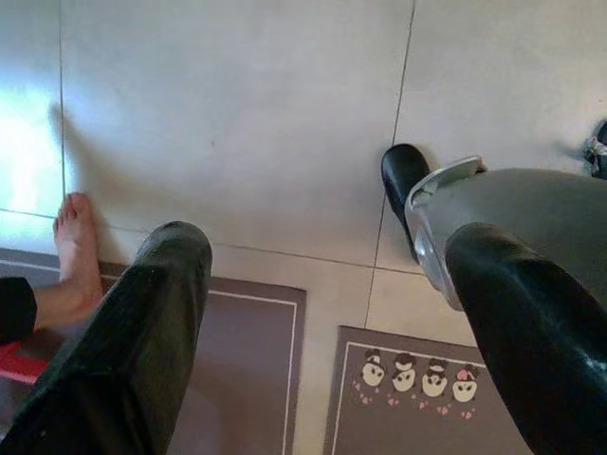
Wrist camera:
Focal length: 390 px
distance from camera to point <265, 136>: 60.7 centimeters
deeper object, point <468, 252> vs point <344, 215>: Point <344, 215>
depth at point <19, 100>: 66.6 centimeters
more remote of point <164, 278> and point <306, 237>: Point <306, 237>
